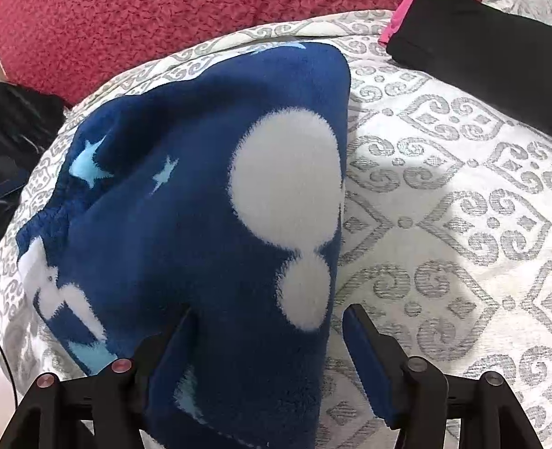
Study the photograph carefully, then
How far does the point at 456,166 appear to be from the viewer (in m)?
0.203

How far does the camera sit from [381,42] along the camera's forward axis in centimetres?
32.9

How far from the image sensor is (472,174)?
19.5 cm

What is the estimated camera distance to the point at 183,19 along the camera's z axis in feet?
1.355

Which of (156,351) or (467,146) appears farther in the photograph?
(467,146)

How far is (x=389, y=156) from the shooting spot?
22.7 centimetres

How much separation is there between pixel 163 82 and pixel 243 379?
50.5 centimetres

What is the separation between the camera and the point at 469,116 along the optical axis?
0.228m

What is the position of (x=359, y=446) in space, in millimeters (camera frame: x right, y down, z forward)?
(48, 124, 120)

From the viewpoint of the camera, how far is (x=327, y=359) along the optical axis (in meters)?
0.154

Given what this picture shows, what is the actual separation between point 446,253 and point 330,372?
0.109 meters

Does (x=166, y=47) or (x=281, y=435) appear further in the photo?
(x=166, y=47)

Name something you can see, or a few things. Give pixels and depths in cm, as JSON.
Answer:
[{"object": "pants", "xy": [213, 235], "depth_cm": 12.8}]

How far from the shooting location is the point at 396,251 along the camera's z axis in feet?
0.594

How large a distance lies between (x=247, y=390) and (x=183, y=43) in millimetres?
582

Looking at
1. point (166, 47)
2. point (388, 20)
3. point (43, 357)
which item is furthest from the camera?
point (166, 47)

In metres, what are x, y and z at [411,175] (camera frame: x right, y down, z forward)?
(0.110, -0.040, 0.211)

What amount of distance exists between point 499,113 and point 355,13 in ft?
0.990
